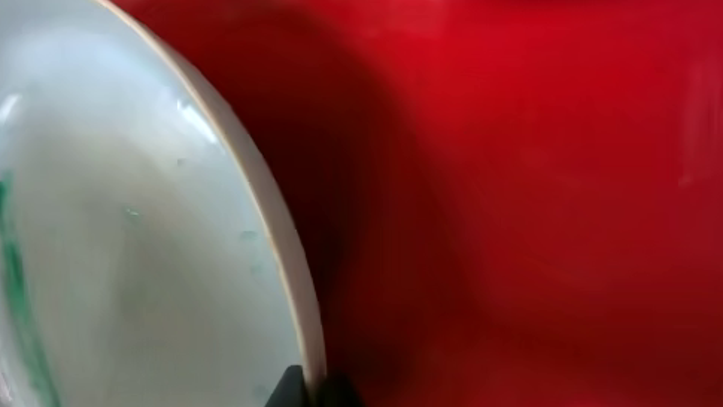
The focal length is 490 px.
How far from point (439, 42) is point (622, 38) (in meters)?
0.032

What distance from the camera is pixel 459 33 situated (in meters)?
0.097

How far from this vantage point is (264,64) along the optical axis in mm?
117

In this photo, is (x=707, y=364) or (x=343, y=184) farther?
(x=343, y=184)

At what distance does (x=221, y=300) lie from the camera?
109mm

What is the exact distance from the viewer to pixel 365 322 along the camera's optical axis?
0.381 feet

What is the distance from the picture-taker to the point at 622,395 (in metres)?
0.095

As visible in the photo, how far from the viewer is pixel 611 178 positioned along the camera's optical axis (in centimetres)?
9.0

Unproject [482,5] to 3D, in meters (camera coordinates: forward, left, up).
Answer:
(0.095, -0.023, 0.038)

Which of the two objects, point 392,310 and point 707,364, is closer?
point 707,364

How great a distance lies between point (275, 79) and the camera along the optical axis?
0.382 feet

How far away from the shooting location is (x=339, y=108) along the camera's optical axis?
0.110 metres

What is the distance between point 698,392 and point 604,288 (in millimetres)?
23

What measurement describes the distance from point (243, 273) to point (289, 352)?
0.020 m

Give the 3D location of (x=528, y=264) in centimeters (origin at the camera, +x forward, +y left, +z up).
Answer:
(9.8, -3.3, -1.2)

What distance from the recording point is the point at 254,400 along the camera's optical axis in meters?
0.107

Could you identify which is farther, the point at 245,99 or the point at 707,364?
the point at 245,99

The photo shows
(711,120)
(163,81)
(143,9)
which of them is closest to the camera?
(711,120)

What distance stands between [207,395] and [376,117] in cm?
7.8

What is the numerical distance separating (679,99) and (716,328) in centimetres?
3.9

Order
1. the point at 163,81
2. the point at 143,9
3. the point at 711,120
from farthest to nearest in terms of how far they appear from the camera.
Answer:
1. the point at 143,9
2. the point at 163,81
3. the point at 711,120

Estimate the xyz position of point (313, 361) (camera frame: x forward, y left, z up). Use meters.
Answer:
(0.089, 0.009, -0.029)

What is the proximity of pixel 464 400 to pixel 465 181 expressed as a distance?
4.9 centimetres
